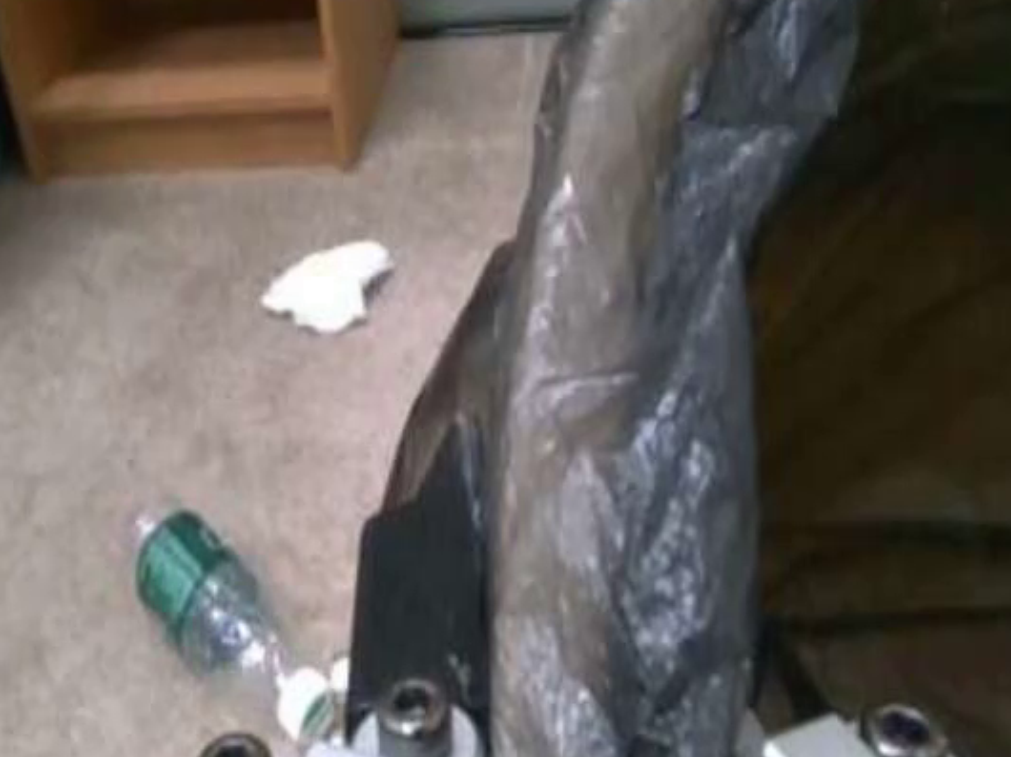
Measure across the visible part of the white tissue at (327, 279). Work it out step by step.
True size ≈ 9.3 cm
Edge pixels: (303, 326), (347, 242)
Apparent size = √((347 − 303)² + (326 − 242)²) = 95 px
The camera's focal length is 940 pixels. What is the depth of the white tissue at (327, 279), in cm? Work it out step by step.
Depth = focal length × true size ÷ apparent size = 940 × 9.3 ÷ 95 = 92.0 cm
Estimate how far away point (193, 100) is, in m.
1.075
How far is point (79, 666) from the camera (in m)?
0.615
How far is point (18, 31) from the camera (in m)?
1.064
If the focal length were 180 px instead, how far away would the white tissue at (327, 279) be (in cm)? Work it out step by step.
Depth = focal length × true size ÷ apparent size = 180 × 9.3 ÷ 95 = 17.6 cm
